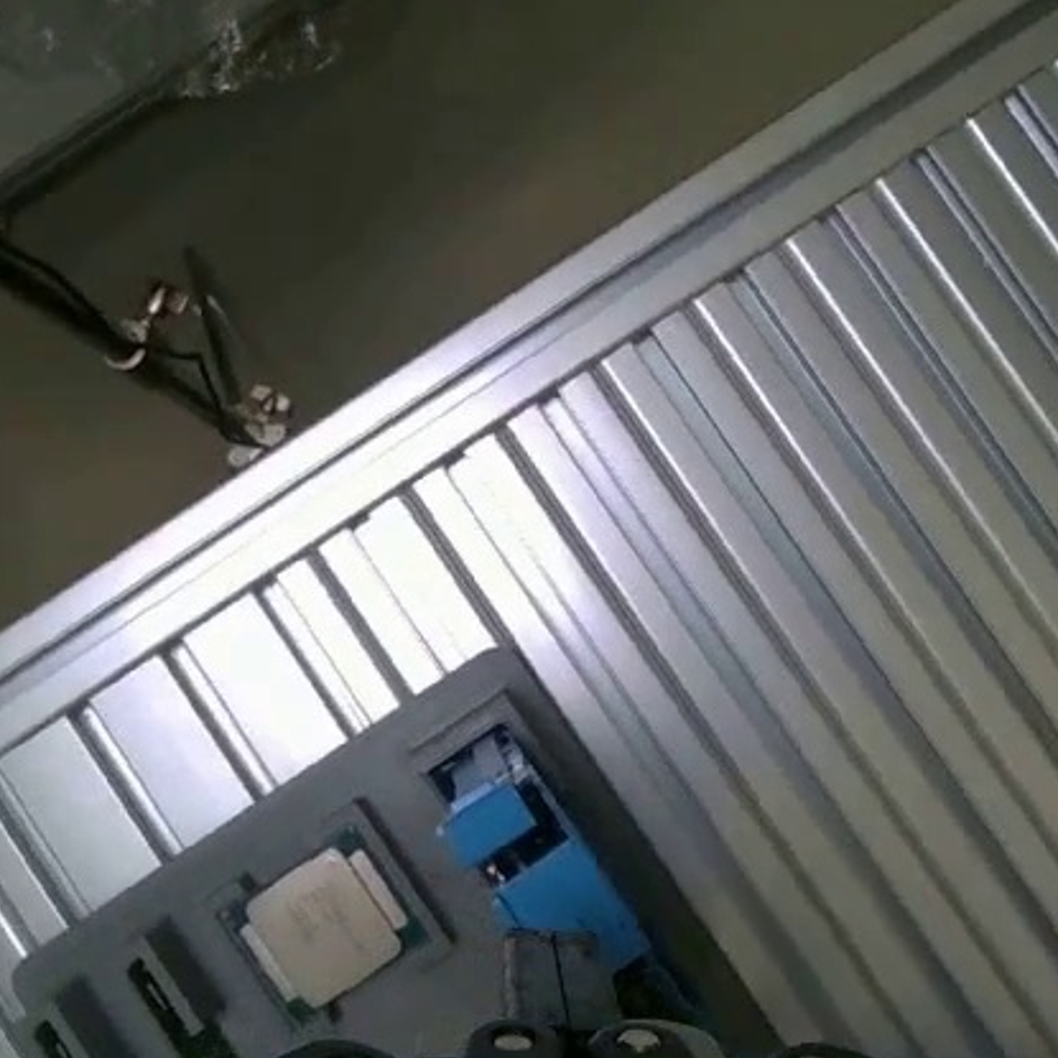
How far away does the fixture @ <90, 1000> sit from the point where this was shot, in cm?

33.1

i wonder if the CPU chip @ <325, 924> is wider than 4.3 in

No

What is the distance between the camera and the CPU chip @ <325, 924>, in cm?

32.4

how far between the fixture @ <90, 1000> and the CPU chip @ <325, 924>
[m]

0.085

